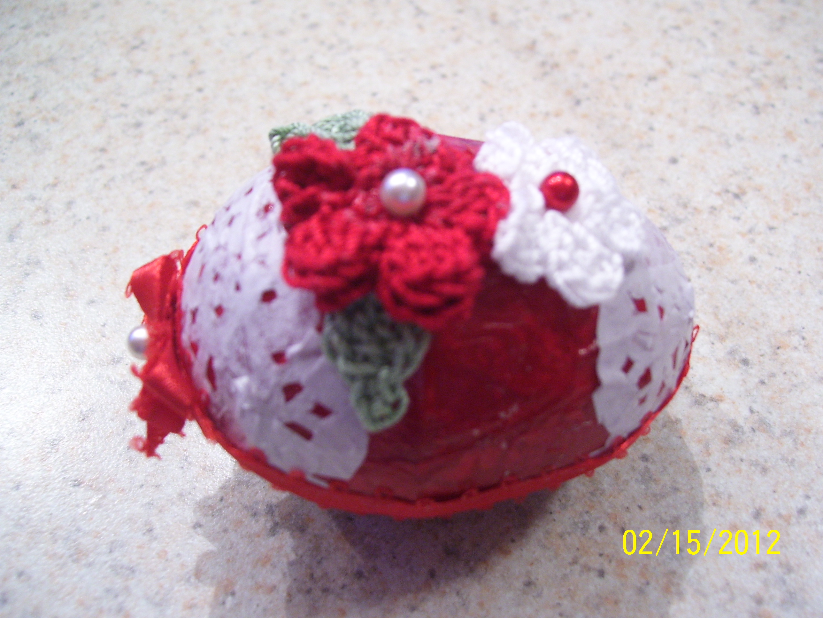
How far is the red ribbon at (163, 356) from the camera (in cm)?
15.4
